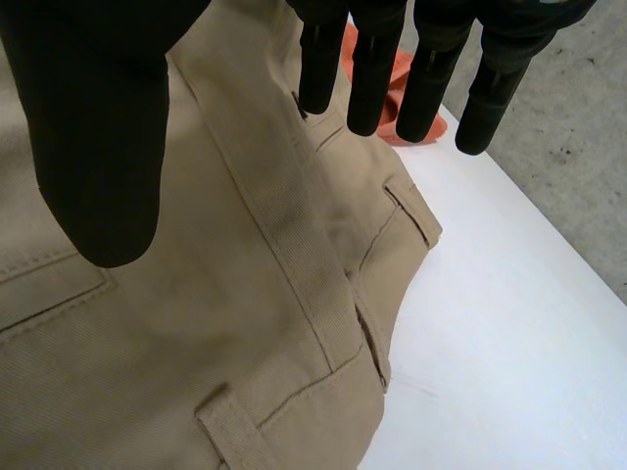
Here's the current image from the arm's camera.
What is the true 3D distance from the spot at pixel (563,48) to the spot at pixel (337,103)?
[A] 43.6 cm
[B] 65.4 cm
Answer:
A
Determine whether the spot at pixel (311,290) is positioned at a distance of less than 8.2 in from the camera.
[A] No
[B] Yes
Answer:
B
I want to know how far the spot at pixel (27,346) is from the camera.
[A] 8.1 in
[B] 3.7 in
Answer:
B
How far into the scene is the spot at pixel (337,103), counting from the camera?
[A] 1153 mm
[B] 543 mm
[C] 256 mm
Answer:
C
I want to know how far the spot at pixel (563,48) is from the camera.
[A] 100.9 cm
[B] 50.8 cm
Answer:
B
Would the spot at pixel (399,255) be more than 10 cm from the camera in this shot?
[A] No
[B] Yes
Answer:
B
